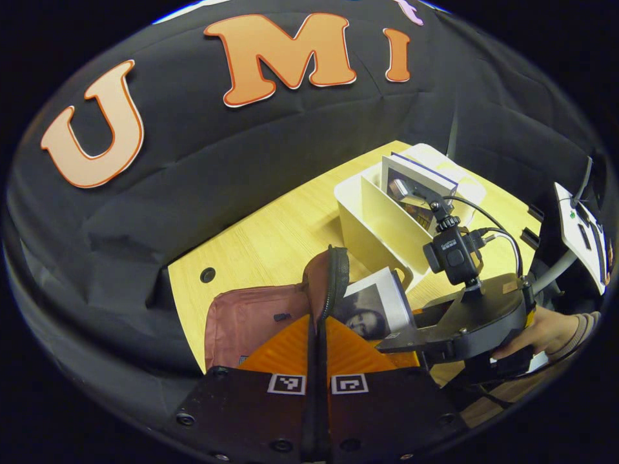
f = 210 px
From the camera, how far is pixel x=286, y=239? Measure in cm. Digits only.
58.2

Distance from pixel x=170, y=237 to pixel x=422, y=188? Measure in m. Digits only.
0.653

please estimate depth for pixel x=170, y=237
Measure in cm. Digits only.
51.1

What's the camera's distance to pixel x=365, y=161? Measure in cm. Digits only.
76.2

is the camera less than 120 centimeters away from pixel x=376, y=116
yes

